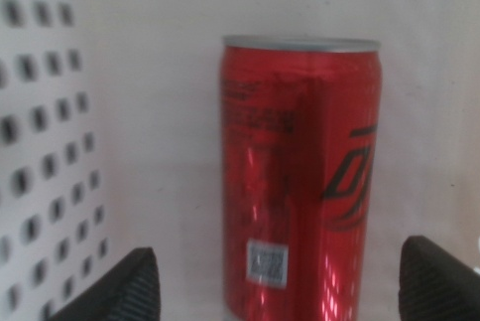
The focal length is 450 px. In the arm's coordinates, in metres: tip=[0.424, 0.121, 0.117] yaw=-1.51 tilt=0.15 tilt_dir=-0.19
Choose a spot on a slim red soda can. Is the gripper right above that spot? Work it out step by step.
Slim red soda can: pixel (298, 183)
Where the gripper would land: (275, 226)
Error right in the picture ≈ 0.008 m
Error up in the picture ≈ 0.016 m
Picture right, in the arm's axes = (cos(yaw), sin(yaw)) = (cos(-1.51), sin(-1.51)) = (0.061, -0.998)
Picture up, in the arm's axes = (-sin(yaw), cos(yaw)) = (0.998, 0.061)
Move = error right × picture right + error up × picture up = 0.008 × (0.061, -0.998) + 0.016 × (0.998, 0.061) = (0.016, -0.007) m
Goal = tip + move = (0.424, 0.121) + (0.016, -0.007) = (0.440, 0.114) m
Length of the move = √(0.016² + (-0.007)²) = 0.017 m
Lined up (within 0.02 m)? 0.017 < 0.02, so yes
